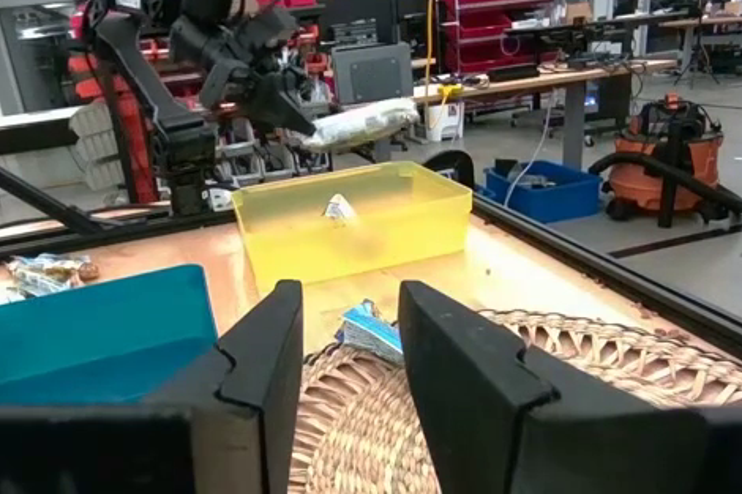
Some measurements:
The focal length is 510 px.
What's the horizontal offset of the yellow tray located at (311, 248) from the tool tip in this view?
Answer:
Left 0.2 centimeters.
Please tell me the depth of the yellow tray located at (311, 248) as seen from the camera.
Answer:
52.4 centimeters.
